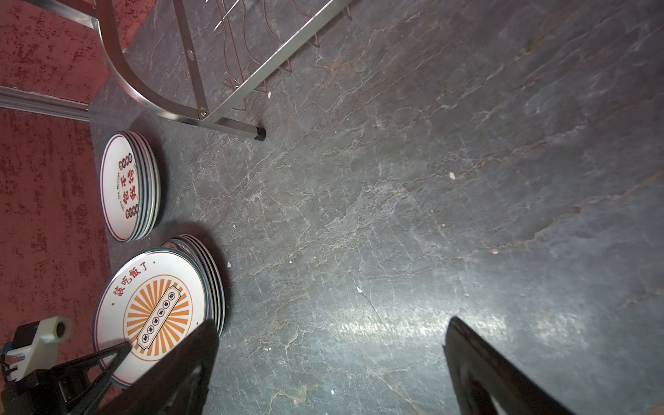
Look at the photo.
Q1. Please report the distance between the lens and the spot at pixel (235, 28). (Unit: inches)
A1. Maybe 12.9 inches.

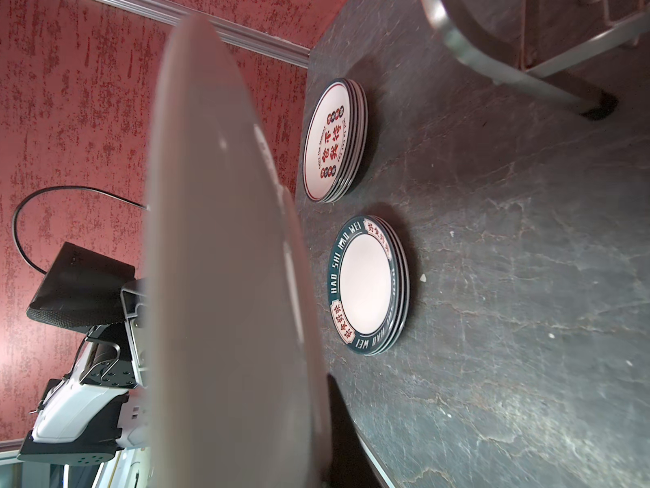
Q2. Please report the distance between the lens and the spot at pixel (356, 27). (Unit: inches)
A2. Maybe 20.1 inches.

